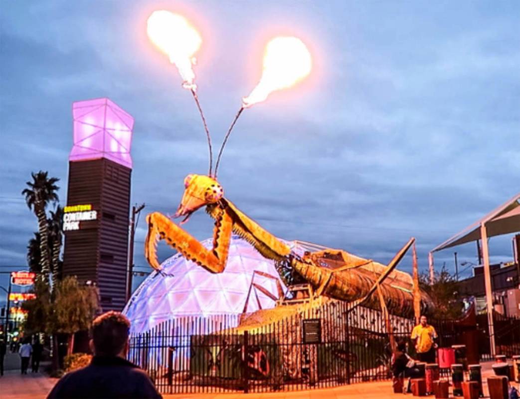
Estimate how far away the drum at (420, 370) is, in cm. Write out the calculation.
Endpoints: (420, 361), (420, 378)
Real span ≈ 36.3 cm
Apparent span = 378 - 361 = 17 px
Focal length ≈ 550 px
Distance = focal length · real span / apparent span = 550 · 36.3 / 17 = 1174.4 cm
